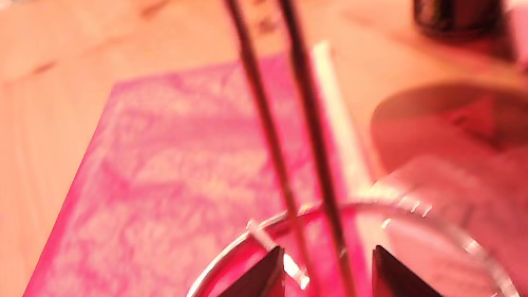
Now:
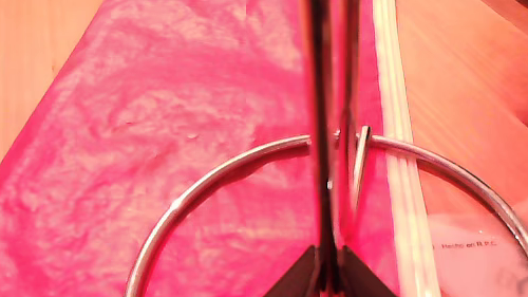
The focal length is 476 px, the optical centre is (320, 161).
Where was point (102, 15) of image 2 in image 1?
[110, 108]
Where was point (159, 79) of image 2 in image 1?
[165, 142]
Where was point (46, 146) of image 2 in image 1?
[89, 202]
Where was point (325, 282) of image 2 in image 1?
moved
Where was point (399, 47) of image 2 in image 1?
[342, 86]
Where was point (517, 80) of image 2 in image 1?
[431, 92]
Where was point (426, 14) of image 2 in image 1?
[359, 61]
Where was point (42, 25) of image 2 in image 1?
[65, 124]
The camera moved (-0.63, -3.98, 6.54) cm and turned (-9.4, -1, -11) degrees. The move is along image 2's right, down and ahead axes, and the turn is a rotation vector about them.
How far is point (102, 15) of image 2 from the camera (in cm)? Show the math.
Match in image 1: (110, 108)
Lens distortion: small
With the camera's turn undone = (110, 108) rotated by (9.4, 1, 11) degrees = (134, -12)
Parallax in x = 134 − 102 = 32 px
Pixels from centre = 134 − 320 = -186 px
Depth = (focal length × move right − pixels from centre × move ahead) / parallax = (476 × (-0.63) − (-186) × 6.54) / 32 = (-299.88 − (-1216.44)) / 32 = 916.56 / 32 = 28.6 cm
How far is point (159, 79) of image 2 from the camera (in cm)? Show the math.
Match in image 1: (165, 142)
Lens distortion: small
With the camera's turn undone = (165, 142) rotated by (9.4, 1, 11) degrees = (184, 34)
Parallax in y = 34 − 79 = -45 px
Pixels from centre = 34 − 161 = -127 px
Depth = (focal length × move down − pixels from centre × move ahead) / parallax = (476 × (-3.98) − (-127) × 6.54) / (-45) = (-1894.48 − (-830.58)) / (-45) = -1063.9 / (-45) = 23.6 cm
